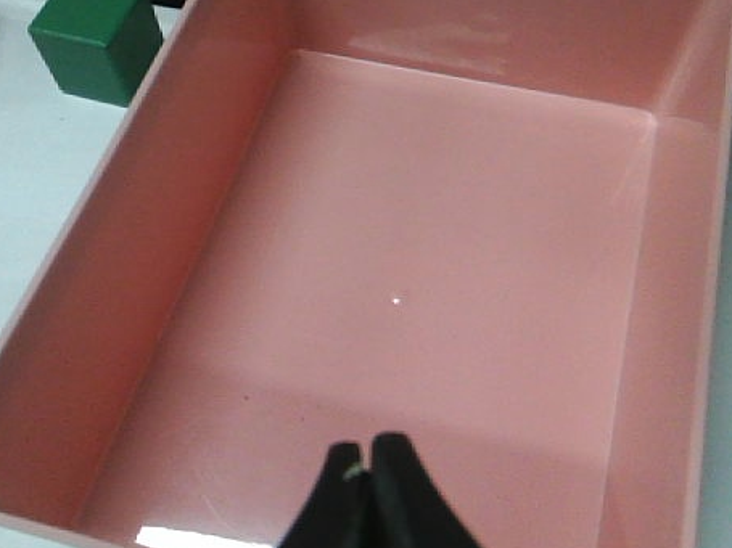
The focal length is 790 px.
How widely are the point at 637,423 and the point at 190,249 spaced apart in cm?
22.6

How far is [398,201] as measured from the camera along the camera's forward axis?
42.2 cm

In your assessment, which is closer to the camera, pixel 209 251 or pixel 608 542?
pixel 608 542

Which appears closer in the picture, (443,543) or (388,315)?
(443,543)

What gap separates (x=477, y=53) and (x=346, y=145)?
8.9cm

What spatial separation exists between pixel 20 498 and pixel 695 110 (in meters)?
0.334

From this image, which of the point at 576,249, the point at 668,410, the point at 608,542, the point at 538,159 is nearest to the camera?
the point at 668,410

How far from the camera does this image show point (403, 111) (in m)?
0.453

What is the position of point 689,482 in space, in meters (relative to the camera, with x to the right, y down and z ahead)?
(0.102, 0.066, 0.251)

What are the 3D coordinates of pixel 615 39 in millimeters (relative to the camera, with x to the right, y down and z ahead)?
(128, -121, 412)

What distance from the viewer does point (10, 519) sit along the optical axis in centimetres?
24.8

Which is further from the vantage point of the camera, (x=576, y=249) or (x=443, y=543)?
(x=576, y=249)

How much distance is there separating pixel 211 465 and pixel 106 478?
0.046m

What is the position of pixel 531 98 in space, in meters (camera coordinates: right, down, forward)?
(0.095, -0.100, 0.455)

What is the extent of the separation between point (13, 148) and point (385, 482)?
0.414m

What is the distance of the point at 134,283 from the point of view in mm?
352

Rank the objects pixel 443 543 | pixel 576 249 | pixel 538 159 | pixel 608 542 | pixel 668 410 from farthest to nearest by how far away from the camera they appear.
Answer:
pixel 538 159, pixel 576 249, pixel 608 542, pixel 668 410, pixel 443 543

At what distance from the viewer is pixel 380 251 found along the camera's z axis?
407mm

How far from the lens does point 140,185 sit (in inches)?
13.44

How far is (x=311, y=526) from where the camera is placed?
87 millimetres

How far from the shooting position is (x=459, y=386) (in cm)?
37.0

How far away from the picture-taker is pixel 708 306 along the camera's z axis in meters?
0.283

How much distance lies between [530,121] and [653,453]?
0.218m
